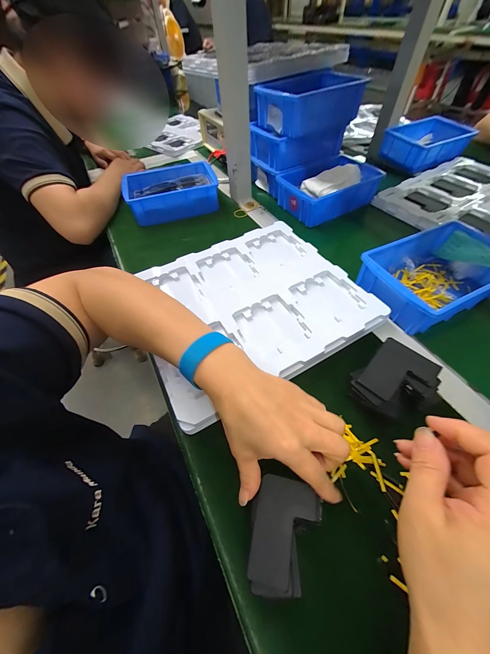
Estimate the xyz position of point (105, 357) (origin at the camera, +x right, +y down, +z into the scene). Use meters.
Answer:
(-0.676, 0.146, 1.138)

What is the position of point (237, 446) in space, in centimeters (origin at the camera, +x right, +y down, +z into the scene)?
(-0.7, 10.7, 21.0)

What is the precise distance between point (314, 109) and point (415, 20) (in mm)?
319

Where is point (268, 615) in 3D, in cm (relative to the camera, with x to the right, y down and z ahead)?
(1.9, 23.7, 19.4)

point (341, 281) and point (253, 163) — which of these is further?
point (253, 163)

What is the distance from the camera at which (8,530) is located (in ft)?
0.43

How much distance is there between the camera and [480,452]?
14.8cm

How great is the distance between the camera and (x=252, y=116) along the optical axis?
53.0 cm

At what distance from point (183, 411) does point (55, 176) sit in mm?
516

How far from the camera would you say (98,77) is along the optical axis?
24.25 inches

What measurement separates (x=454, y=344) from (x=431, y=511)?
454 millimetres

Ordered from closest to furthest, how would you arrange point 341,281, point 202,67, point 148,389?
1. point 341,281
2. point 202,67
3. point 148,389

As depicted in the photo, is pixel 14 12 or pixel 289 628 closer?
pixel 289 628

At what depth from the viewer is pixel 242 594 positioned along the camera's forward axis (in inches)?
7.91

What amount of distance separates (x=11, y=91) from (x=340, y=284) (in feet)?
2.43

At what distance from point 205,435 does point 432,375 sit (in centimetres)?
26.0

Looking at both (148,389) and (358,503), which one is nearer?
(358,503)

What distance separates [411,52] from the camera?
0.52 m

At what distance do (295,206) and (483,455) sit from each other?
51.3 cm

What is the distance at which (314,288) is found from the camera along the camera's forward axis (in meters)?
0.39

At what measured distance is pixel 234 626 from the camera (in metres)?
0.31

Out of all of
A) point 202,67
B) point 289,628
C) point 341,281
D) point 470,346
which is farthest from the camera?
point 202,67

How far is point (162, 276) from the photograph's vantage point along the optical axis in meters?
0.41
